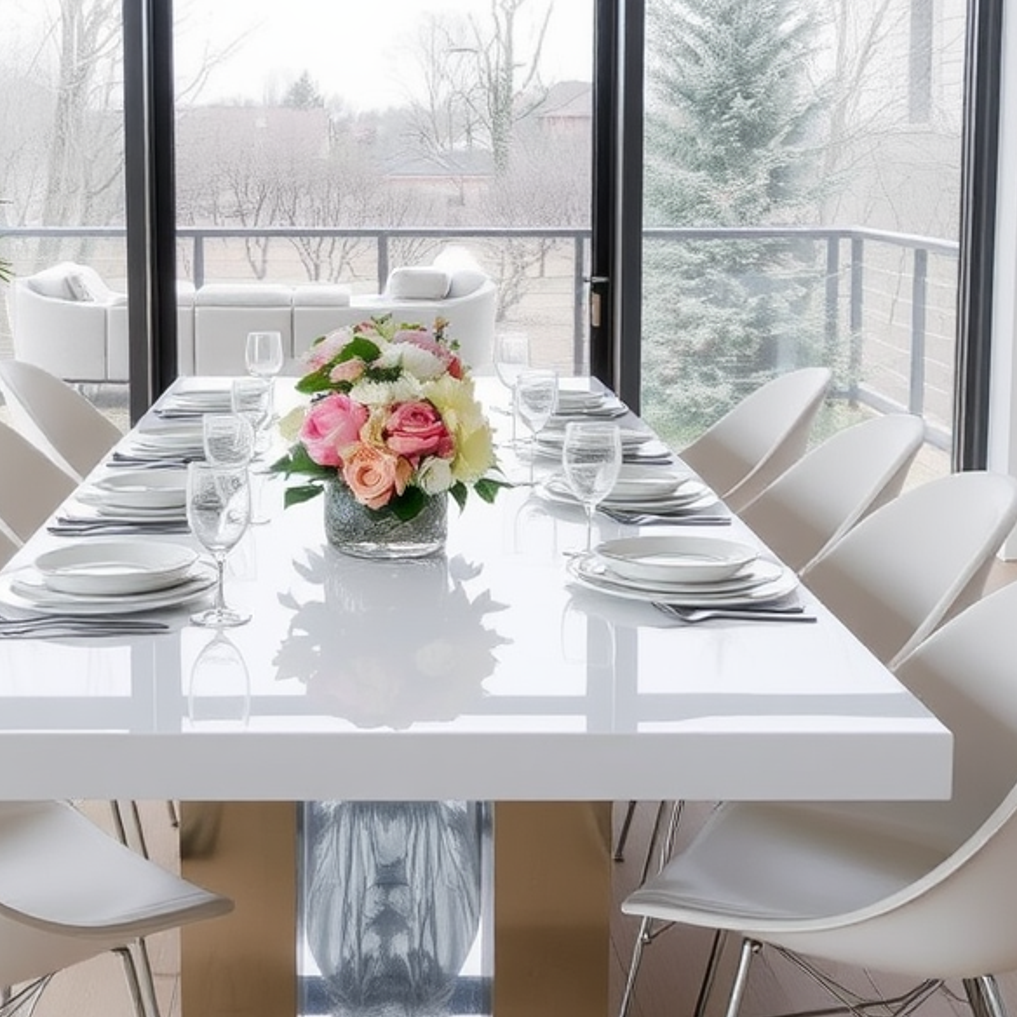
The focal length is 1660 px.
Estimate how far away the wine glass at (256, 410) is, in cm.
272.5
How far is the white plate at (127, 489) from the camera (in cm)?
257.0
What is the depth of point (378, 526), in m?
2.209
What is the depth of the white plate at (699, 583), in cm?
197.8
